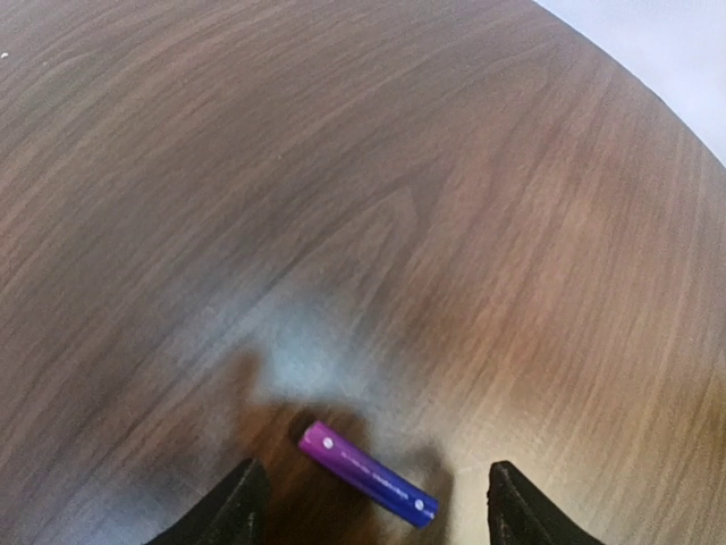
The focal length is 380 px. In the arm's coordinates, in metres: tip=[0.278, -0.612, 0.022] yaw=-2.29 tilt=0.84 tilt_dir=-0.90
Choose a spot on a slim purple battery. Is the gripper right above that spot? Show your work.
Slim purple battery: pixel (368, 475)
Going straight down, the gripper lands at: (375, 481)
Error right in the image ≈ -0.002 m
Error up in the image ≈ 0.002 m
Image right, in the arm's axes = (cos(yaw), sin(yaw)) = (cos(-2.29), sin(-2.29)) = (-0.659, -0.752)
Image up, in the arm's axes = (-sin(yaw), cos(yaw)) = (0.752, -0.659)
Move = error right × image right + error up × image up = -0.002 × (-0.659, -0.752) + 0.002 × (0.752, -0.659) = (0.003, 0.000) m
Target = tip + move = (0.278, -0.612) + (0.003, 0.000) = (0.281, -0.612) m
Distance to move = √(0.003² + 0.000²) = 0.003 m
Lined up (within 0.02 m)? 0.003 < 0.02, so yes
